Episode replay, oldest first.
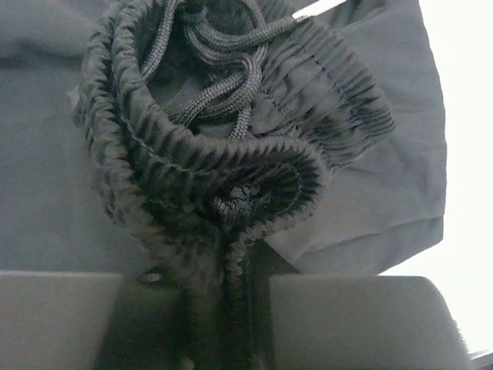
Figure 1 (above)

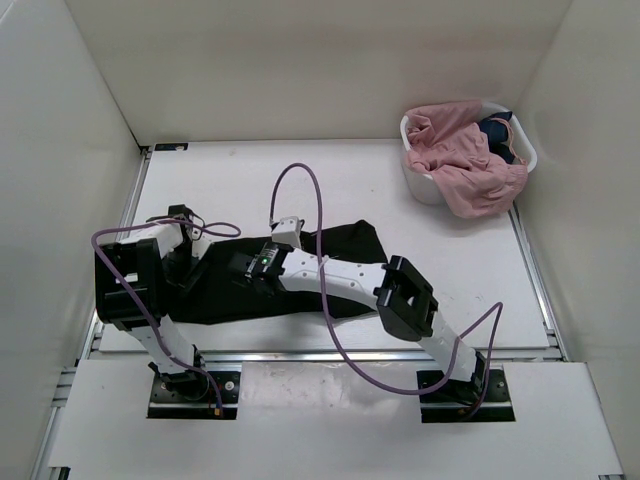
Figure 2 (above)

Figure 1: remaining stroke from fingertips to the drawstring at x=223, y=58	3.4 centimeters
